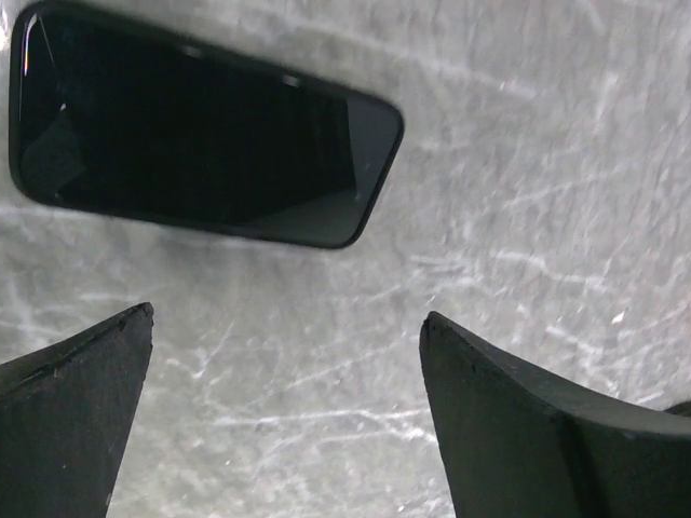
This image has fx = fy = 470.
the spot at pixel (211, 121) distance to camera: 18.3 cm
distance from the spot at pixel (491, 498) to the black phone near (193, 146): 15.9 cm
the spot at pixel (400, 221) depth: 25.1 cm
